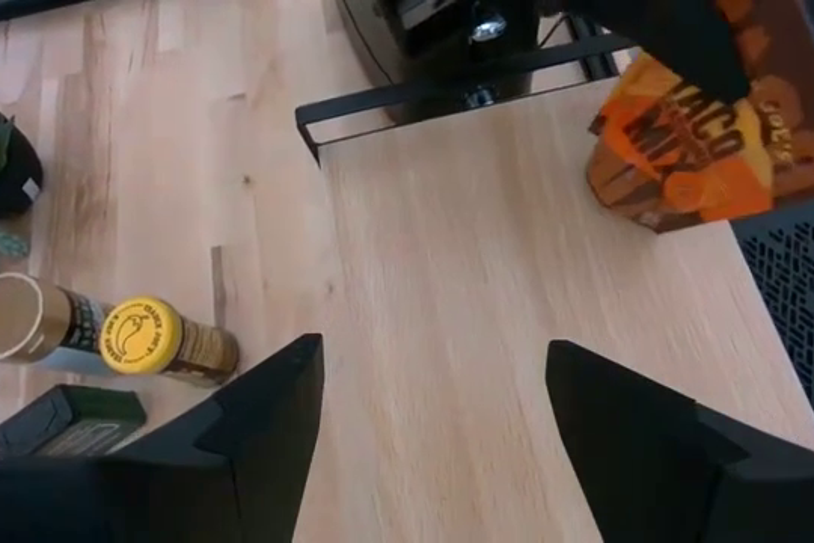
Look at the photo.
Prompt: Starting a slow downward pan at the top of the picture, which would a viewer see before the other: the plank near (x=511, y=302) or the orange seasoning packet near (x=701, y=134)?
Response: The orange seasoning packet.

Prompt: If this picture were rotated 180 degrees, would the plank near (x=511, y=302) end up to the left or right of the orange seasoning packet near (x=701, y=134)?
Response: Right.

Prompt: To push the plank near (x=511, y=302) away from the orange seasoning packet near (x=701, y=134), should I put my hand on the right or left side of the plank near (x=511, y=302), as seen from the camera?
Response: Right.

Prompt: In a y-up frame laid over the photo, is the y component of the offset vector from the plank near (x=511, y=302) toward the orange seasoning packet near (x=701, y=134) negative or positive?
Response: Positive.

